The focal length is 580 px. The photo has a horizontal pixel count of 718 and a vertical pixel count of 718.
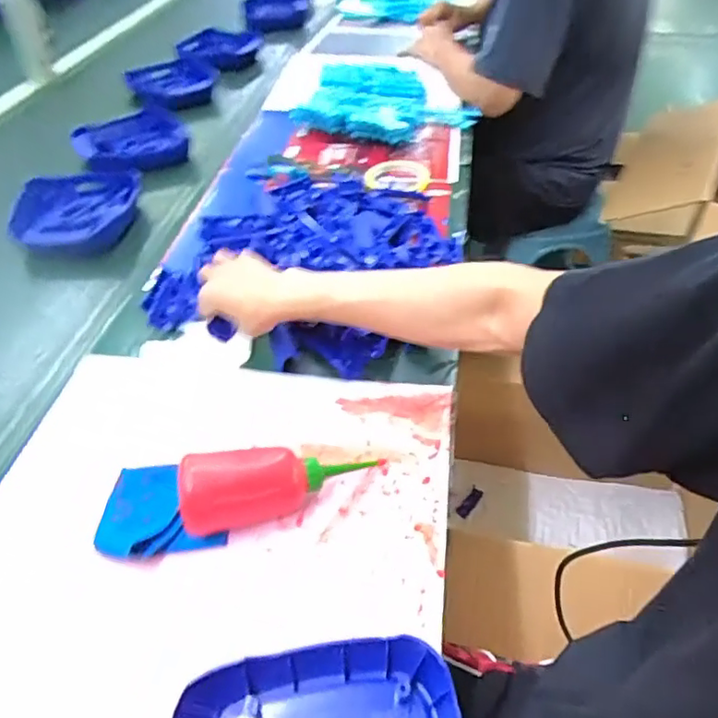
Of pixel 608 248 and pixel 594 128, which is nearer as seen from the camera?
pixel 594 128

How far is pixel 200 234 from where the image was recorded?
784mm

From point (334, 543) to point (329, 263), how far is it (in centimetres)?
31.9

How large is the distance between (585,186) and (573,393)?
1.130 metres

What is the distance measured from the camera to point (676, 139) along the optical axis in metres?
1.250

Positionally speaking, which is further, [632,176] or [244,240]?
[632,176]

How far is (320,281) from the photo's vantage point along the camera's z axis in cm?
53.4

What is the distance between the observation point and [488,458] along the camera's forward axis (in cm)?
137.5

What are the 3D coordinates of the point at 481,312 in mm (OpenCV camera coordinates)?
(92, -35, 433)

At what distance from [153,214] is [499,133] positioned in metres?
0.669

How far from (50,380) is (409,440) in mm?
406

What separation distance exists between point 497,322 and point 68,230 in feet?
2.106

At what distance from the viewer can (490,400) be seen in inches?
43.39

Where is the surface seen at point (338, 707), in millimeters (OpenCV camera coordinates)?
(-14, 233, 385)

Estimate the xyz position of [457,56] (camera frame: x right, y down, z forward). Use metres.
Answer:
(0.194, -0.598, 1.139)

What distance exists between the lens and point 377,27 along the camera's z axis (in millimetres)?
1416

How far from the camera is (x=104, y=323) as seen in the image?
0.692m

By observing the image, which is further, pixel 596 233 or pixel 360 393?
pixel 596 233

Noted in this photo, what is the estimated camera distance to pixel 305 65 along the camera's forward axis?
1172mm

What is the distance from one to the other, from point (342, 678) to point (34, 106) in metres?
1.486

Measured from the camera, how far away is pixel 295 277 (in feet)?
1.814

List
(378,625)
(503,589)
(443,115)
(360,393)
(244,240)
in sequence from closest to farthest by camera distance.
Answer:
(378,625) < (360,393) < (244,240) < (503,589) < (443,115)

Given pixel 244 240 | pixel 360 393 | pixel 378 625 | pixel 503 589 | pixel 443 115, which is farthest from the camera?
pixel 443 115
